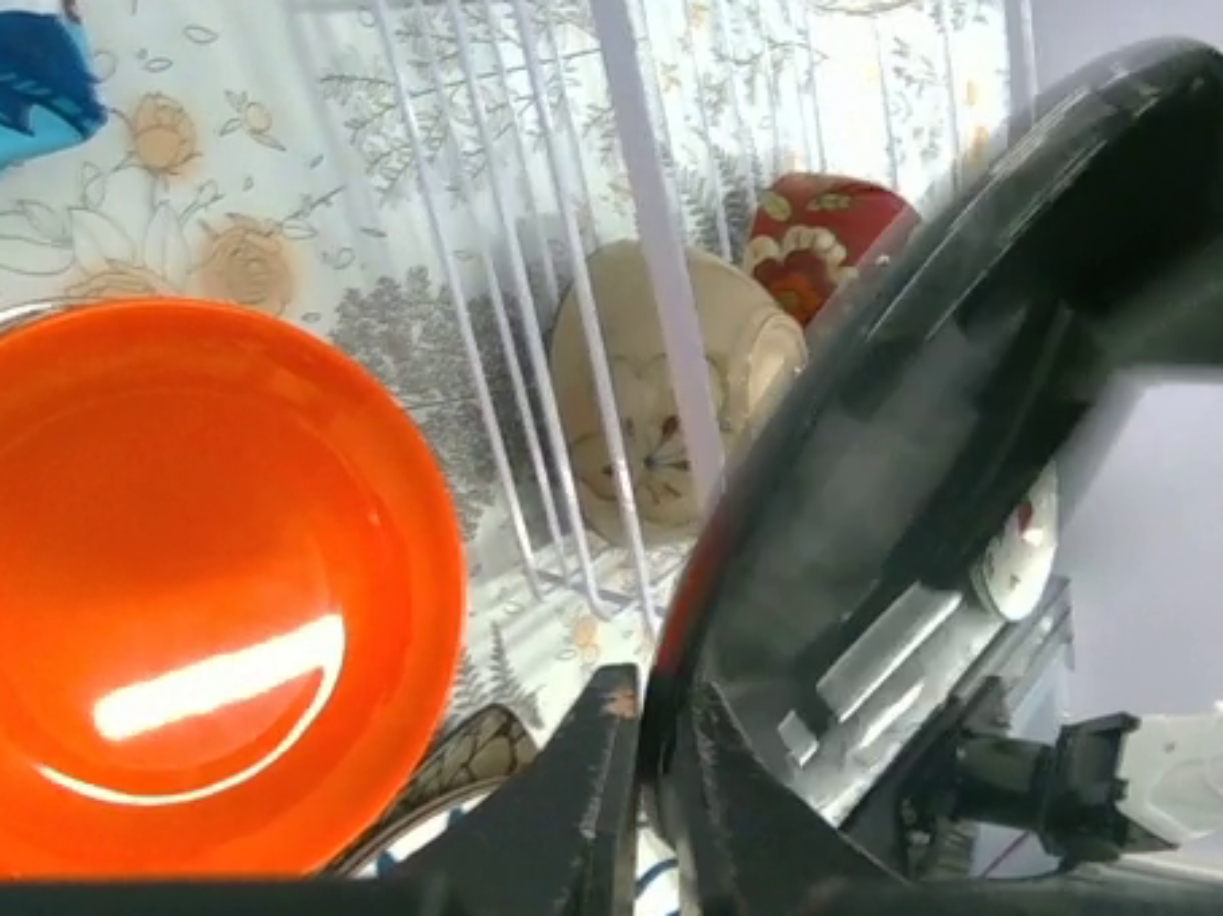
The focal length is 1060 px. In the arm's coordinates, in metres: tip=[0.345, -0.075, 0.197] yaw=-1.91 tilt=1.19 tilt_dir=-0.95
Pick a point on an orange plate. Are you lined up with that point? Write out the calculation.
Orange plate: pixel (144, 577)
Where the gripper would land if it went straight down: (73, 637)
Offset right in the picture ~ 0.017 m
Offset up in the picture ~ 0.013 m
Picture right, in the arm's axes = (cos(yaw), sin(yaw)) = (cos(-1.91), sin(-1.91)) = (-0.333, -0.943)
Picture up, in the arm's axes = (-sin(yaw), cos(yaw)) = (0.943, -0.333)
Move = offset right * picture right + offset up * picture up = 0.017 * (-0.333, -0.943) + 0.013 * (0.943, -0.333) = (0.007, -0.020) m
Goal = tip + move = (0.345, -0.075) + (0.007, -0.020) = (0.352, -0.095) m
Length of the move = sqrt(0.007**2 + (-0.020)**2) = 0.021 m
Lined up (within 0.02 m)? 0.021 >= 0.02, so no
